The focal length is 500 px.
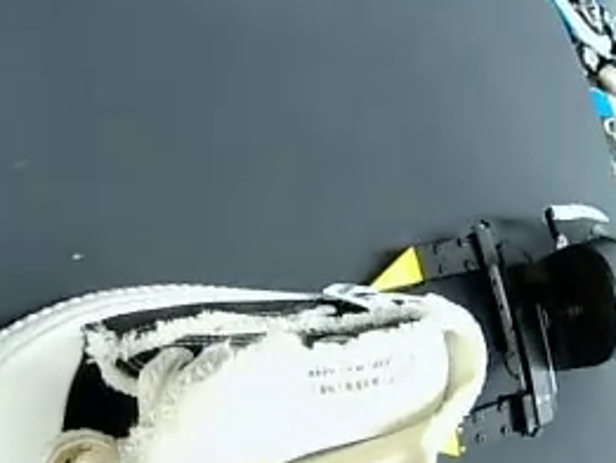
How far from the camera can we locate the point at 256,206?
0.26 metres

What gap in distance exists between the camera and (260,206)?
26.0cm

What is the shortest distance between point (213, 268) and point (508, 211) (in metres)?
0.27

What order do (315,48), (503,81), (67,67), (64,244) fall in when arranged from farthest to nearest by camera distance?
(503,81) > (315,48) > (67,67) > (64,244)

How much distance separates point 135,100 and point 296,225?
105mm

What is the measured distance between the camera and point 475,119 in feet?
1.31

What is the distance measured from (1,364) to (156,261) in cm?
9.3

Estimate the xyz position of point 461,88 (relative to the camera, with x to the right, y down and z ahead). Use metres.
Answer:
(0.136, -0.121, 0.400)

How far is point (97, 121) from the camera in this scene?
223mm

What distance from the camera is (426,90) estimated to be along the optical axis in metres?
0.37

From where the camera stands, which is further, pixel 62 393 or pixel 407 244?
pixel 407 244

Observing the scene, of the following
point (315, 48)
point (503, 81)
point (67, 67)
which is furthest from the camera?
point (503, 81)

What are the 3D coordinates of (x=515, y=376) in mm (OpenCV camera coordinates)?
(139, 83, 294)

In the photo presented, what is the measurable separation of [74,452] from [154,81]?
18.5 cm

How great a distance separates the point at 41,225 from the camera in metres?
0.20

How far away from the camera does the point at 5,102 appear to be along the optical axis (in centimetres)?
20.0

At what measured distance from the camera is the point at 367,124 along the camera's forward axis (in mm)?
321

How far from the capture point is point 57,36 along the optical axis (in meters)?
0.22

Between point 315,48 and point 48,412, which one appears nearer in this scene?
point 48,412

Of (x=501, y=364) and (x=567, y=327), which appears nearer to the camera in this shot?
(x=567, y=327)

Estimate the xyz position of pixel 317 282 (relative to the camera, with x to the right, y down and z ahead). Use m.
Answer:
(0.005, 0.027, 0.269)

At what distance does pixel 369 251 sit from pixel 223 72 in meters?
0.13

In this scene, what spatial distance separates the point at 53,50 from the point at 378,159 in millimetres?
200
